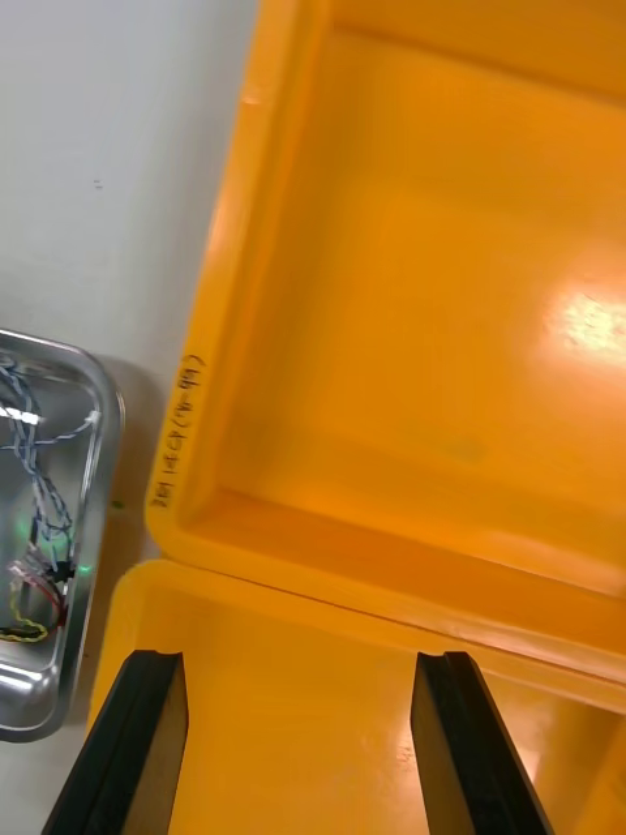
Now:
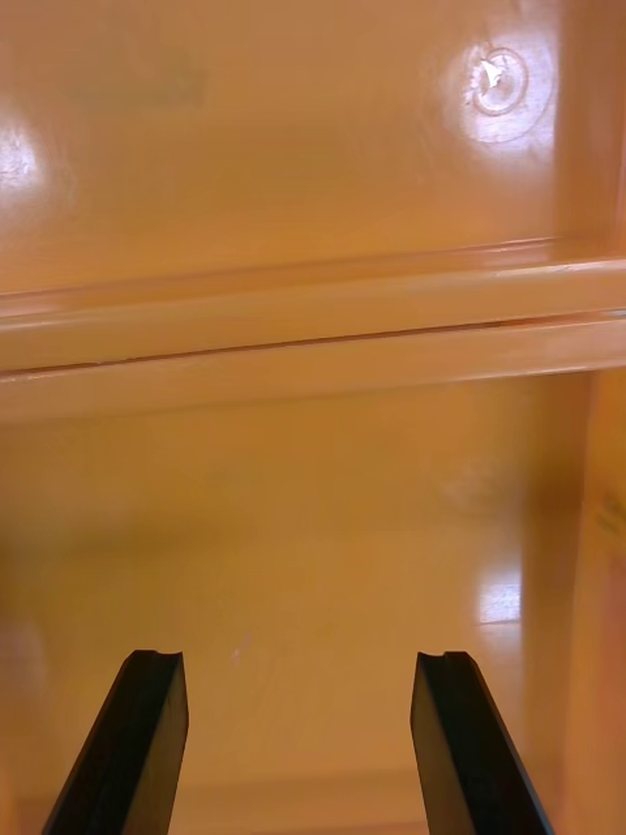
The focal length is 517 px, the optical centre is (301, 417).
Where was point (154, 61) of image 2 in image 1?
[460, 434]
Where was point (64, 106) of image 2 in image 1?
[399, 434]
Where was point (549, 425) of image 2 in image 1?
[598, 710]
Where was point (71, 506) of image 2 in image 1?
[278, 645]
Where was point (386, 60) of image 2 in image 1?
[585, 481]
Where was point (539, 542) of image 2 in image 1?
[564, 782]
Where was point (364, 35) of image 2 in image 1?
[579, 466]
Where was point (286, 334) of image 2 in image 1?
[505, 648]
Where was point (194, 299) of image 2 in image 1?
[467, 613]
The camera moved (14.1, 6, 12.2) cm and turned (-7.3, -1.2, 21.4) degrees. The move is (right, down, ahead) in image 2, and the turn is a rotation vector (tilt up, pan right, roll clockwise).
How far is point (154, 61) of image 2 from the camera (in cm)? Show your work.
Same point in image 1: (460, 434)
Lens distortion: small
With the camera's turn undone = (460, 434) rotated by (7.3, 1.2, -21.4) degrees = (456, 307)
Parallax in x = 456 − 154 = 302 px
Pixels from centre = 456 − 301 = 155 px
Depth = (focal length × move right − pixels from centre × move ahead) / parallax = (517 × 14.1 − 155 × 12.2) / 302 = (7289.7 − 1891) / 302 = 5398.7 / 302 = 17.9 cm
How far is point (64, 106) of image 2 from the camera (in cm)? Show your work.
Same point in image 1: (399, 434)
Lens distortion: small
With the camera's turn undone = (399, 434) rotated by (7.3, 1.2, -21.4) degrees = (398, 330)
Parallax in x = 398 − 64 = 334 px
Pixels from centre = 398 − 301 = 97 px
Depth = (focal length × move right − pixels from centre × move ahead) / parallax = (517 × 14.1 − 97 × 12.2) / 334 = (7289.7 − 1183.4) / 334 = 6106.3 / 334 = 18.3 cm
